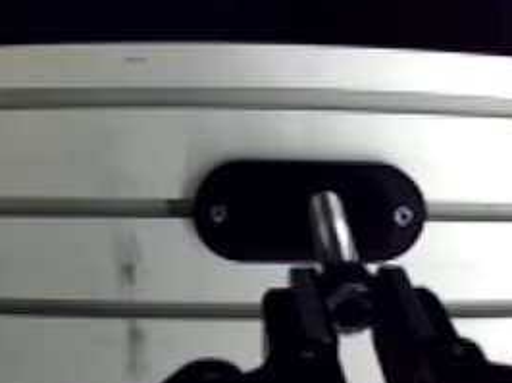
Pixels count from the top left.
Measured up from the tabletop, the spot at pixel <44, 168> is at 0.0 inches.
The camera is 12.8 inches above the tabletop.
